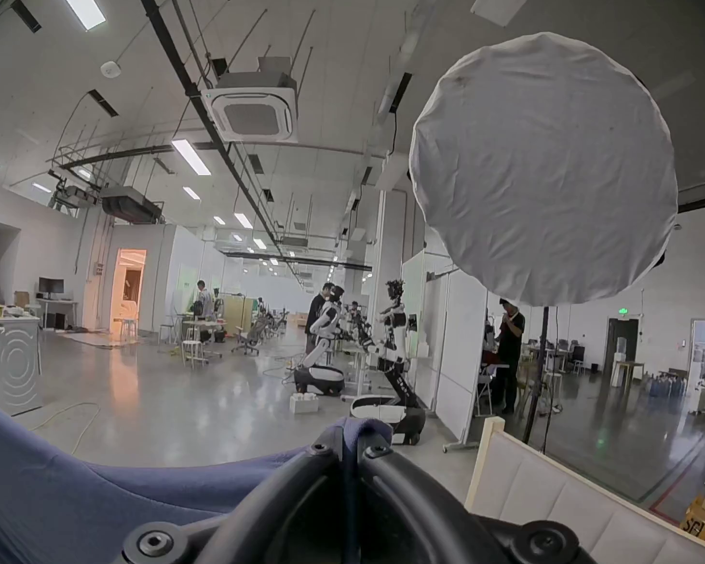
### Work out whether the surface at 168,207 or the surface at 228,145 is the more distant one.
Farther: the surface at 168,207

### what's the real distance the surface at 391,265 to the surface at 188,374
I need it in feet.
My estimate is 14.8 feet.

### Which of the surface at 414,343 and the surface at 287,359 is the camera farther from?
My answer is the surface at 287,359.

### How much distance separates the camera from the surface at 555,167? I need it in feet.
I'd estimate 1.8 feet.

